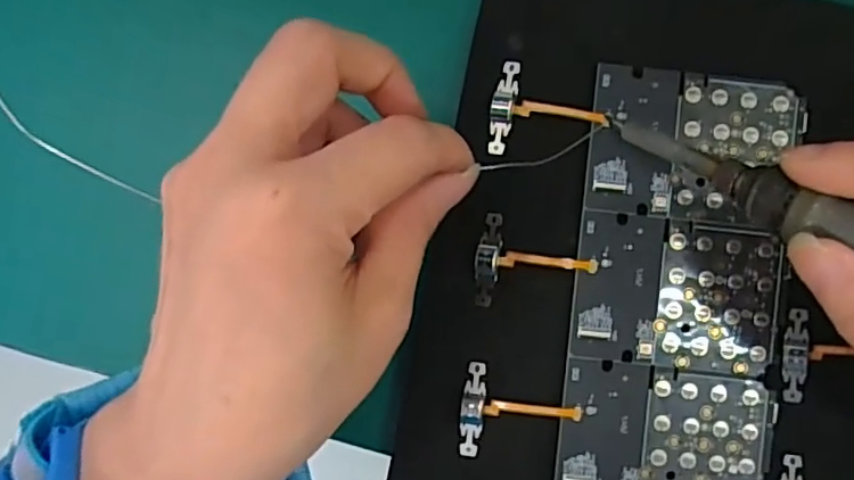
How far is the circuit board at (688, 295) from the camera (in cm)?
25.7
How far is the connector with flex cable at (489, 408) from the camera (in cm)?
25.8
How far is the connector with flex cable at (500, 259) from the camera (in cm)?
25.8
